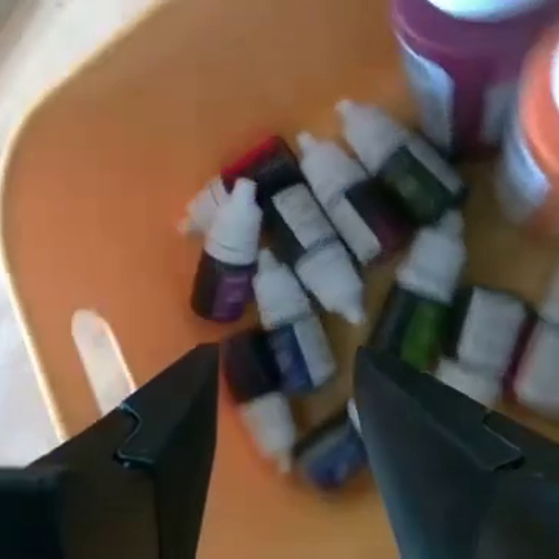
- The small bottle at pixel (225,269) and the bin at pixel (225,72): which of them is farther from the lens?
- the small bottle
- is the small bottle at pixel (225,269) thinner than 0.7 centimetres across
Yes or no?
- no
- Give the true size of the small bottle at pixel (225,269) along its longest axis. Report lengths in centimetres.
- 4.8 centimetres
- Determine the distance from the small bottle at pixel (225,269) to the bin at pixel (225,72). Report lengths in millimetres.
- 60 millimetres
